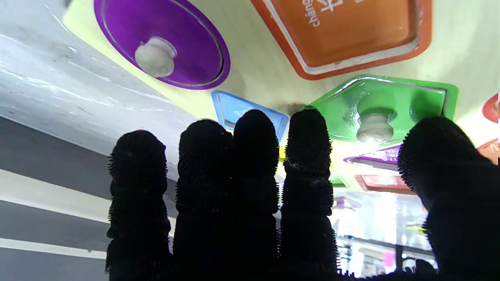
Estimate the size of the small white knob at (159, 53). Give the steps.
True span ≈ 1.4 cm
Endpoints: (146, 72), (168, 41)
Span in pixels = √((168 - 146)² + (72 - 41)²) = 38 px
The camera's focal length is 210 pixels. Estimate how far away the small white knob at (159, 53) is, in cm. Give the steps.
Distance from the camera = focal length × true span / span in pixels = 210 × 1.4 / 38 = 7.7 cm
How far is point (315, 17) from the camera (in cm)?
6.4
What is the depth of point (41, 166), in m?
0.317
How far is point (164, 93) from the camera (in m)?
0.117
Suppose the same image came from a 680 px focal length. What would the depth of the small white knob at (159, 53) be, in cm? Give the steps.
Distance from the camera = focal length × true span / span in pixels = 680 × 1.4 / 38 = 25.1 cm
